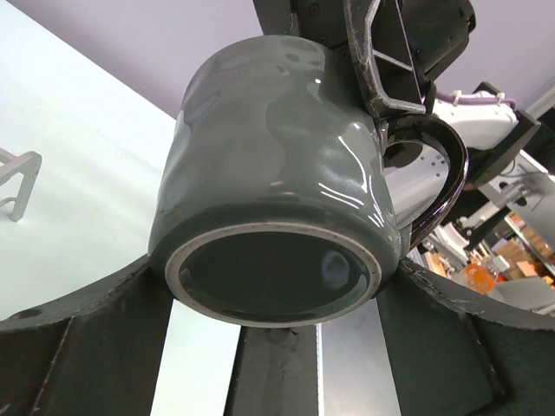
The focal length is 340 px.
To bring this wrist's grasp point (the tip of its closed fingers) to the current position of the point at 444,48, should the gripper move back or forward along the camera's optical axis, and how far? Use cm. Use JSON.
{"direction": "forward", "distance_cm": 10.7}

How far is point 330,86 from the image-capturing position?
120 mm

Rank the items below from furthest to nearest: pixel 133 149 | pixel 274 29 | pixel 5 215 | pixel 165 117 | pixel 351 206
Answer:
pixel 165 117, pixel 133 149, pixel 5 215, pixel 274 29, pixel 351 206

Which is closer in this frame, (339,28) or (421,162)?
(339,28)

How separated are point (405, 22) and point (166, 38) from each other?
56.9cm

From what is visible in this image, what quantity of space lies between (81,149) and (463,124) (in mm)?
495

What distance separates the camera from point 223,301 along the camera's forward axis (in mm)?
124

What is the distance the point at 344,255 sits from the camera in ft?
0.356

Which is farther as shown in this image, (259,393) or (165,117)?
(165,117)

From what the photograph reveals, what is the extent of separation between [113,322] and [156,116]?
2.120 ft

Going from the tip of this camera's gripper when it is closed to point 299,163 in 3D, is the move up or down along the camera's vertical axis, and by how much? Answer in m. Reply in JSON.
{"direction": "up", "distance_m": 0.031}

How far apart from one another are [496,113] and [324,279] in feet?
1.314

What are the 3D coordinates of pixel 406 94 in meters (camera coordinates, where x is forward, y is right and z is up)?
(0.164, 0.061, 0.056)

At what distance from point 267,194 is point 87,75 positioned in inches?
26.28

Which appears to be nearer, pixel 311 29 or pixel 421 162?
pixel 311 29

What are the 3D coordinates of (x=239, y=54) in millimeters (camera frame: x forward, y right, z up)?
(128, -16, 60)

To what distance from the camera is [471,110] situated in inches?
15.08

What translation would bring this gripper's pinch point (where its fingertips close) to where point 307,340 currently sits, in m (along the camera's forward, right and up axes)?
(0.350, 0.042, -0.174)

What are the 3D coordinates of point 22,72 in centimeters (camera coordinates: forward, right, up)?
(50.2, -38.7, 20.7)

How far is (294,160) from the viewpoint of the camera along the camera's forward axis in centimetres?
9.6

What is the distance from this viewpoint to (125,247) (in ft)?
1.339

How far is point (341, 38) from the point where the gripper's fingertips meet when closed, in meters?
0.125

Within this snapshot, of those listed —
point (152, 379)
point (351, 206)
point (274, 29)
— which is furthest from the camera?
point (274, 29)

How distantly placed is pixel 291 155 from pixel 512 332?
0.065m

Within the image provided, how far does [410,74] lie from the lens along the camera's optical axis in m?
0.167

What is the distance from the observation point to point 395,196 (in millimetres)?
480

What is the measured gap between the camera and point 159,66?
0.692 metres
